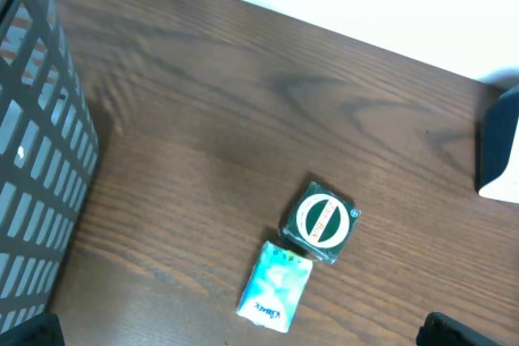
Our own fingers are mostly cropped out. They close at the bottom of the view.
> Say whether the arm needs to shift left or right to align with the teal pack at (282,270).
right
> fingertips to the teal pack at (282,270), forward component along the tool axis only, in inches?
around 8.7 in
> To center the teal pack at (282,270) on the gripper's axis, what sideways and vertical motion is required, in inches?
1.7 in to the right and 5.5 in down
